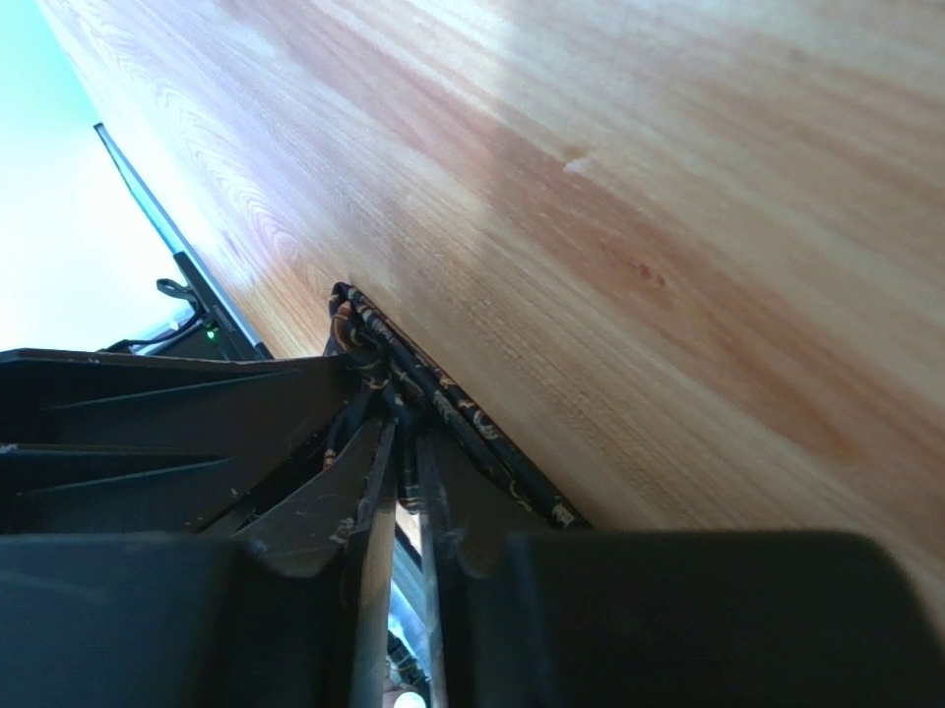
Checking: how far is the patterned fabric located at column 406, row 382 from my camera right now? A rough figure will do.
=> 14 centimeters
